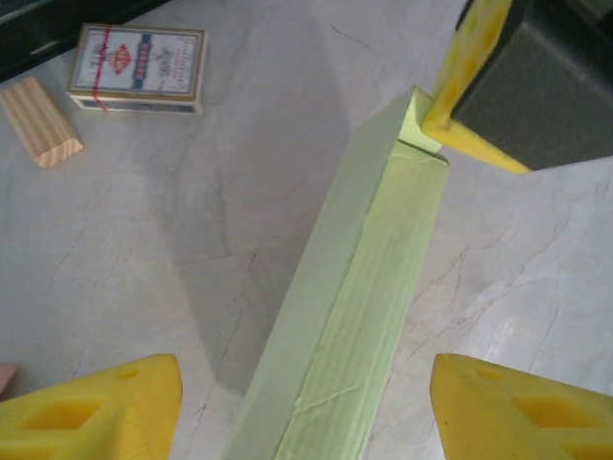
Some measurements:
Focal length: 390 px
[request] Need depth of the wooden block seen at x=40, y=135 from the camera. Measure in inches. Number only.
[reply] 10.0
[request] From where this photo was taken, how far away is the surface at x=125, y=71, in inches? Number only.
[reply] 10.5
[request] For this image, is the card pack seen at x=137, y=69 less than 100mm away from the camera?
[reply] no
